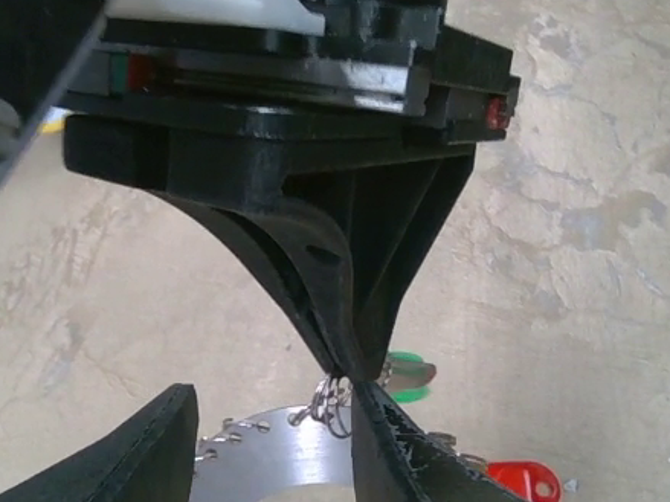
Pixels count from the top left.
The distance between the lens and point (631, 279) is 29.8 centimetres.
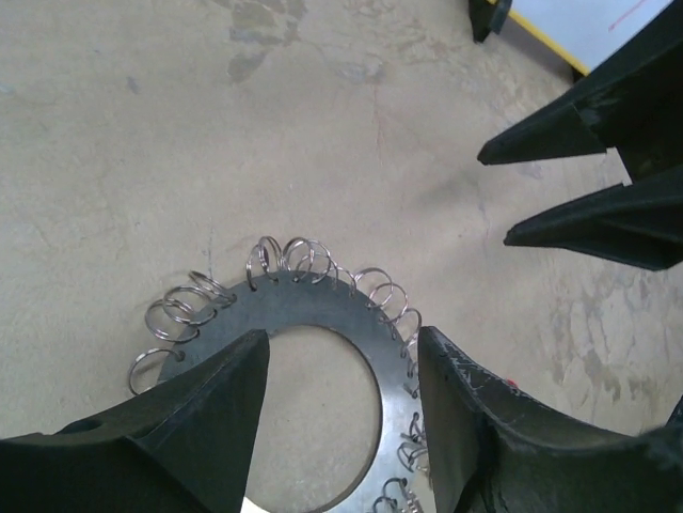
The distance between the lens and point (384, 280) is 26.9 centimetres.
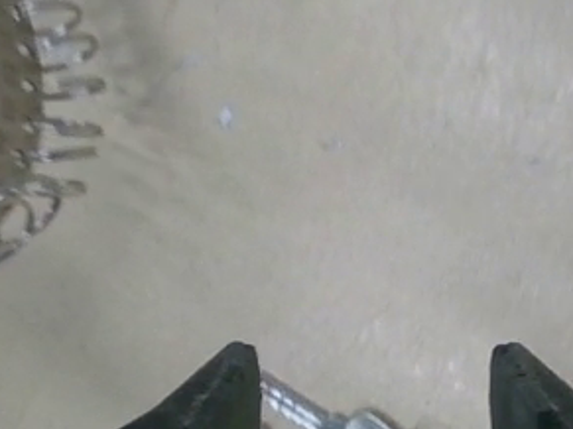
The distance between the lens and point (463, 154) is 20.5 centimetres.
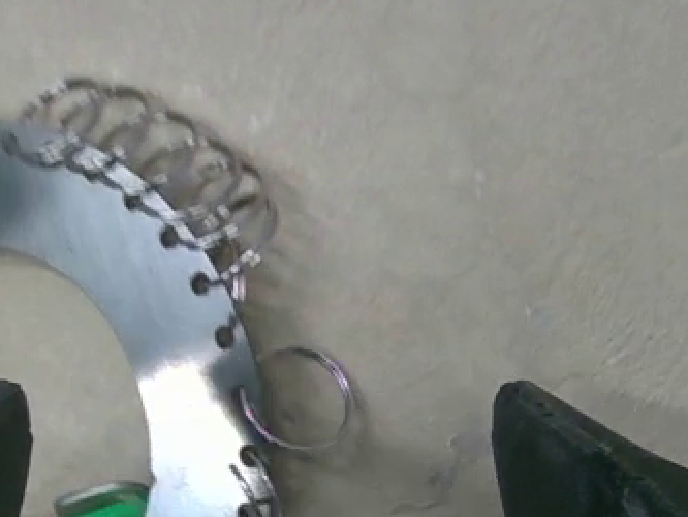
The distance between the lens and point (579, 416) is 12.7 centimetres.
